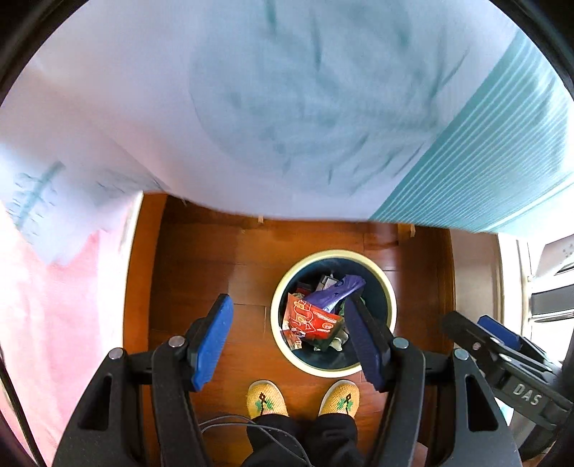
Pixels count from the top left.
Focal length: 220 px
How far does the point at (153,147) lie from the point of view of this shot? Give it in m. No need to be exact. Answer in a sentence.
The depth at the point at (153,147) is 0.07 m.

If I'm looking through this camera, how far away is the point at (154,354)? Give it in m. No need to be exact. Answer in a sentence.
The distance between the lens and the point at (154,354) is 0.06 m.

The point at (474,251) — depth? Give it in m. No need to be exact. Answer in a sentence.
The distance from the camera to the point at (474,251) comes out to 0.48 m.

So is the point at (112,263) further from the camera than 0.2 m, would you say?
Yep

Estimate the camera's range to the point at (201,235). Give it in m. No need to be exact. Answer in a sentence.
The distance from the camera to the point at (201,235) is 0.66 m.

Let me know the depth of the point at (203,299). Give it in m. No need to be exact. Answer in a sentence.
From the look of it, the point at (203,299) is 0.62 m from the camera.

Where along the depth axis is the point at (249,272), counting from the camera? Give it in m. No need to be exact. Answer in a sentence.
From the viewpoint of this photo, the point at (249,272) is 0.64 m away.

